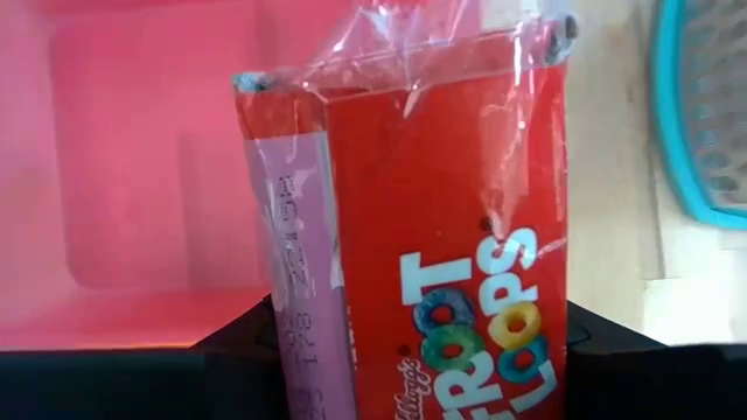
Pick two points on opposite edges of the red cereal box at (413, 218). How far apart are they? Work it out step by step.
True size ≈ 4.4 cm
Edges: (265, 220), (565, 217)
Size in the image = √((565 - 265)² + (220 - 217)²) = 300 px
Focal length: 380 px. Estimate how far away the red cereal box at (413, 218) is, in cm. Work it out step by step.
Distance from the camera = focal length · true size / size in the image = 380 · 4.4 / 300 = 5.6 cm
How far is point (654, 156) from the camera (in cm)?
21.3
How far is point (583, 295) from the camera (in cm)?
21.8
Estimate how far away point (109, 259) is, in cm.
23.4
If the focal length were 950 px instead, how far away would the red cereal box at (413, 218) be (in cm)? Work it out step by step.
Distance from the camera = focal length · true size / size in the image = 950 · 4.4 / 300 = 13.9 cm
